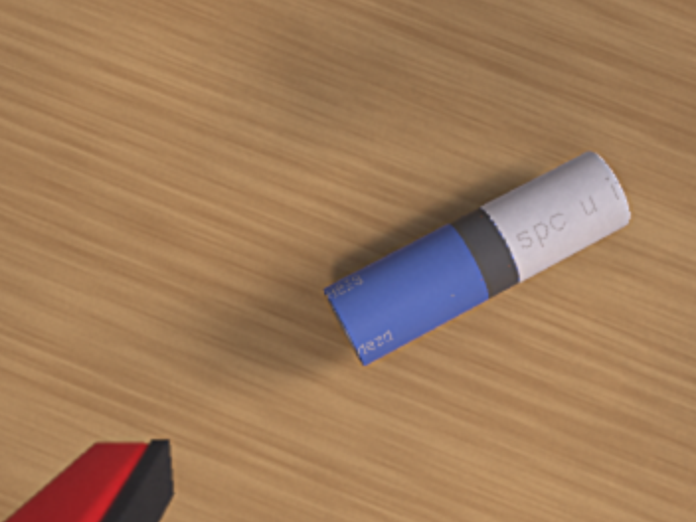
camera range to the battery at (477, 256): 21.6 centimetres
viewer distance to point (287, 34): 24.9 centimetres
point (556, 258) distance to camera: 22.2 centimetres
